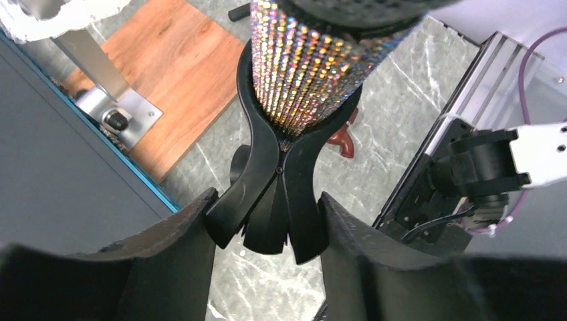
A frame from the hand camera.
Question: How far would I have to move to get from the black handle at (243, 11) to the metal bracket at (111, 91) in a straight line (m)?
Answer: 0.254 m

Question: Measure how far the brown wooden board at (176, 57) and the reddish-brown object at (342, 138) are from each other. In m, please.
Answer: 0.292 m

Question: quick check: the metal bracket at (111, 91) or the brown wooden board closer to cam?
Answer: the metal bracket

